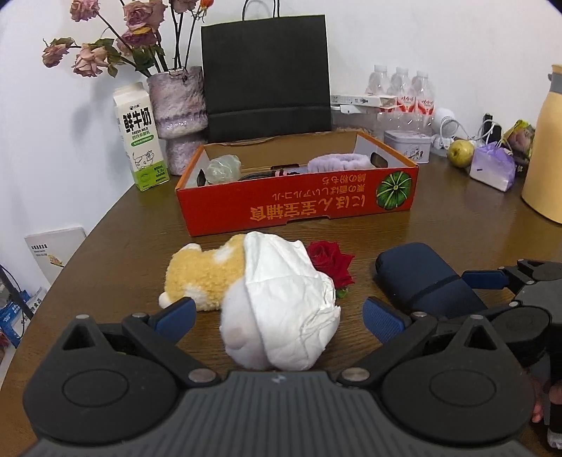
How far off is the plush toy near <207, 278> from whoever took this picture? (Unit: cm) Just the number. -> 20.9
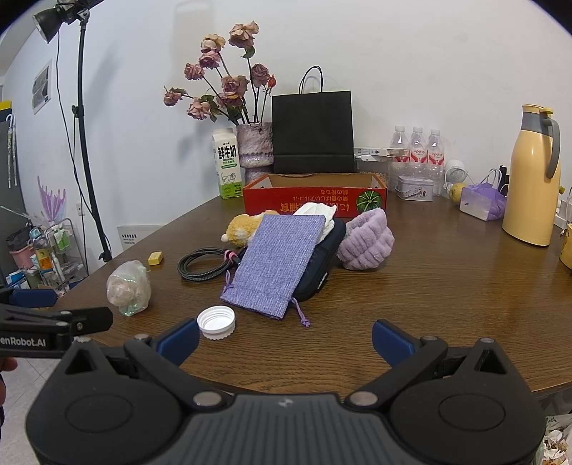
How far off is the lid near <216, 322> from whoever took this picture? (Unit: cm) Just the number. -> 26.5
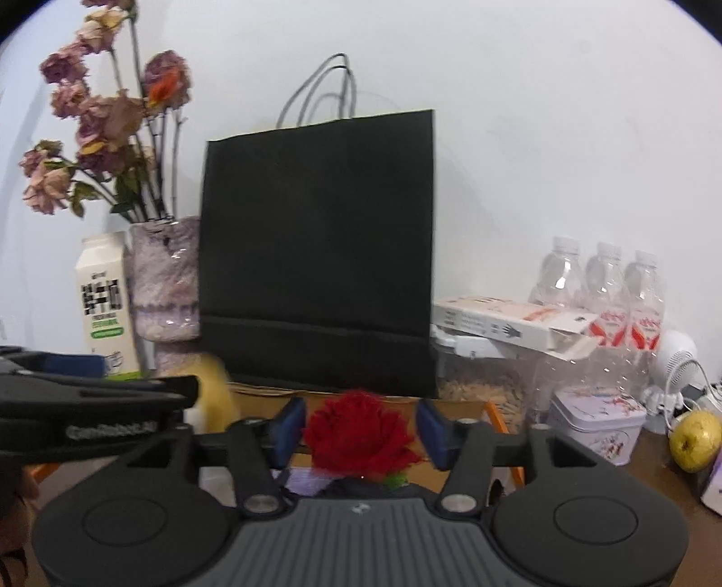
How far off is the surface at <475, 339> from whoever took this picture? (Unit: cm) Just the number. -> 28.7
